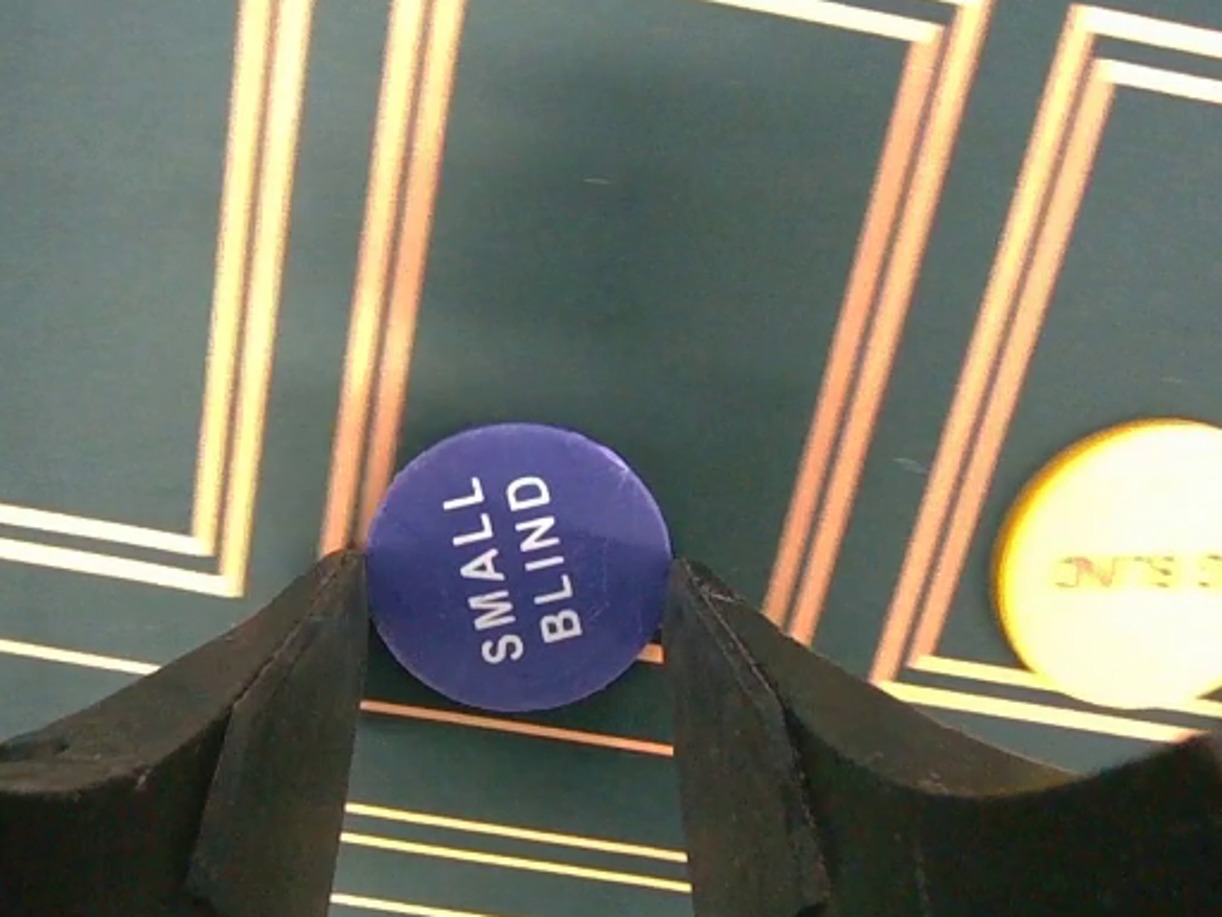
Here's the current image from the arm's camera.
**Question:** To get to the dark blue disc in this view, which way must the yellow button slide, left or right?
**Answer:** Left.

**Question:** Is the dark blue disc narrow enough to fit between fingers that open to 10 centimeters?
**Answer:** Yep.

